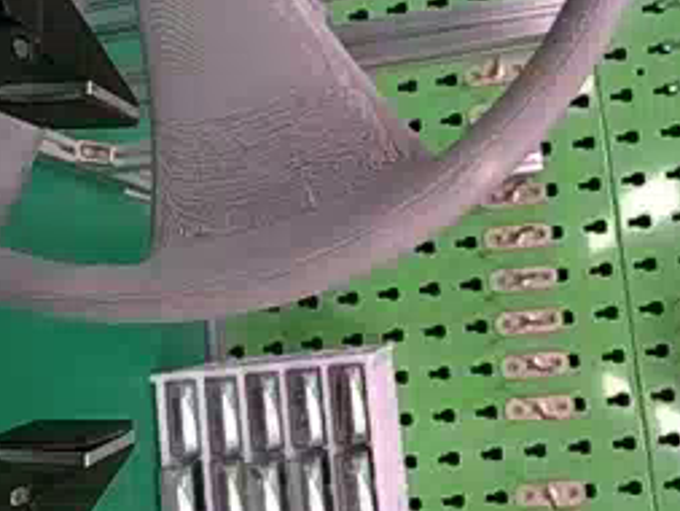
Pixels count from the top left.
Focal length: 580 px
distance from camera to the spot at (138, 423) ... 22 inches.
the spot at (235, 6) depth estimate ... 6 inches.
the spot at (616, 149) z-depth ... 25 inches.
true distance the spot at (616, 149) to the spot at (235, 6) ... 24 inches.
